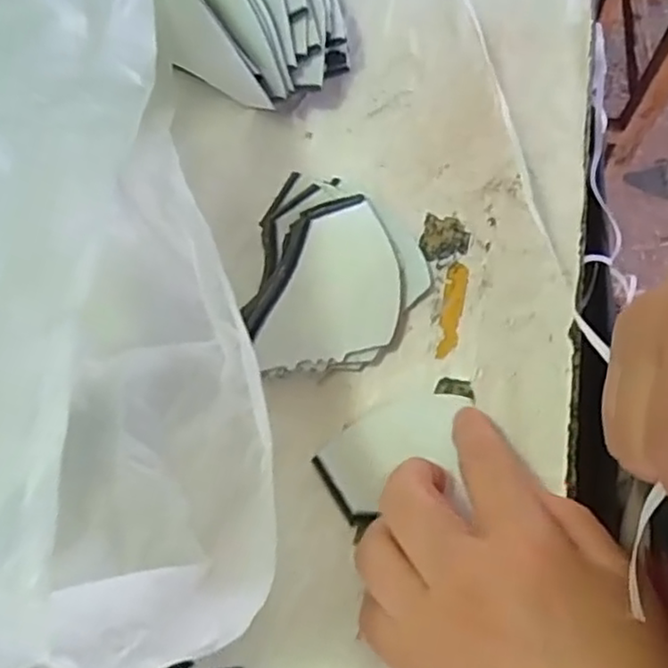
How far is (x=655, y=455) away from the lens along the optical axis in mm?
207

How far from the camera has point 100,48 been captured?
0.727ft

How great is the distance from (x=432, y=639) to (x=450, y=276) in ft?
0.539

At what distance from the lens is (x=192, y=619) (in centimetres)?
17.8

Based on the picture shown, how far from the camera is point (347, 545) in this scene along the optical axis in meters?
0.297

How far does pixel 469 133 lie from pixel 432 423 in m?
0.160

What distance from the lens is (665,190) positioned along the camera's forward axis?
1167 mm

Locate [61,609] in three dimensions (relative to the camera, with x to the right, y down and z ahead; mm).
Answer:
(-65, 65, 171)

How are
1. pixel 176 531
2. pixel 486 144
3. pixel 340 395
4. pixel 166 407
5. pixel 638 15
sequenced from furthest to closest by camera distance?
pixel 638 15 → pixel 486 144 → pixel 340 395 → pixel 166 407 → pixel 176 531

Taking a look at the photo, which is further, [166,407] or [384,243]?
[384,243]

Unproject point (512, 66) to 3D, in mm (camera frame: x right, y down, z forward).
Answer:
(101, -151, 368)

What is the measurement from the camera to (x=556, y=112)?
1.174 feet

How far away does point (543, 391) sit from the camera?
31.3 cm

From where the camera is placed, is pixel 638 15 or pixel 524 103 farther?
pixel 638 15

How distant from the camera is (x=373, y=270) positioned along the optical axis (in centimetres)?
32.4

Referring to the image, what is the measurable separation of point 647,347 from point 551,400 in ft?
0.319

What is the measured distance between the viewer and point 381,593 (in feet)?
0.825

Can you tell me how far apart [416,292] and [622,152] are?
0.865m

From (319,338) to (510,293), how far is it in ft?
0.317

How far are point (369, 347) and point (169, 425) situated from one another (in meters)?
0.114

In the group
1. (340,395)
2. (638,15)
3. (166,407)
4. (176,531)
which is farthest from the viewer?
(638,15)

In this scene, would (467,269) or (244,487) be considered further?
(467,269)

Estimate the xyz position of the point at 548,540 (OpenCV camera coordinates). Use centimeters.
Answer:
(7.3, 7.0, 23.4)
